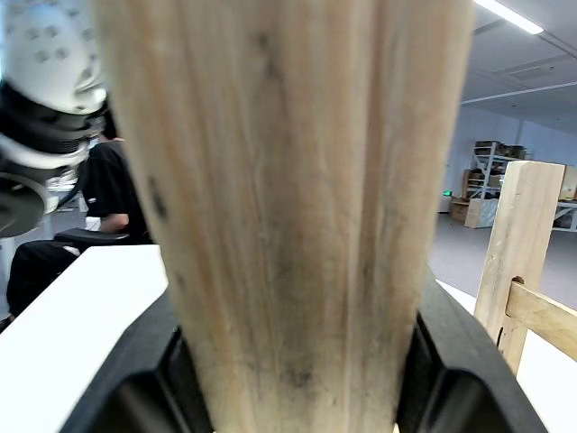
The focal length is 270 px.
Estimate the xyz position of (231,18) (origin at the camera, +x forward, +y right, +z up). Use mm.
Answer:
(36, -9, 28)

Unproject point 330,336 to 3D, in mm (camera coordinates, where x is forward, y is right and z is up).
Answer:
(57, 6, -22)

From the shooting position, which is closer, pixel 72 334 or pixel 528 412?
pixel 528 412

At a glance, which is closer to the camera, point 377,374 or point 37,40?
point 377,374

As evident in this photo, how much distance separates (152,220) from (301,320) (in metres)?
0.034

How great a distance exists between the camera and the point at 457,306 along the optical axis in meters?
0.064

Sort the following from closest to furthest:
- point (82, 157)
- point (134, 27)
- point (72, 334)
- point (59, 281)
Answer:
point (134, 27), point (82, 157), point (72, 334), point (59, 281)

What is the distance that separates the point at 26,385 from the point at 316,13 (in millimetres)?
406

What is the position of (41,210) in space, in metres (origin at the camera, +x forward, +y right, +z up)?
(0.227, -0.214, 0.016)

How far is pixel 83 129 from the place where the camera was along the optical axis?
19.3cm

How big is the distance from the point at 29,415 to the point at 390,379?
0.342 m

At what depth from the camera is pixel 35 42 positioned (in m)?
0.151

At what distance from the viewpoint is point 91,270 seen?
0.557 metres

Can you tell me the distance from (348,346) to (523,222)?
0.595ft

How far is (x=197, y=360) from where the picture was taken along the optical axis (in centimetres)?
6.0

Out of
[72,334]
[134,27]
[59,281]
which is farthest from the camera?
[59,281]

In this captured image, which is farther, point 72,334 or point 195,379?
point 72,334

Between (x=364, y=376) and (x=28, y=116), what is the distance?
0.241 meters

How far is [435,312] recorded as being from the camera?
61mm

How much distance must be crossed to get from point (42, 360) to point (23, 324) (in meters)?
0.108

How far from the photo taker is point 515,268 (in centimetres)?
18.8

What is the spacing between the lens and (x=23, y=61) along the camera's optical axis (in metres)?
0.153

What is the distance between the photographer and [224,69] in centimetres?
3.9
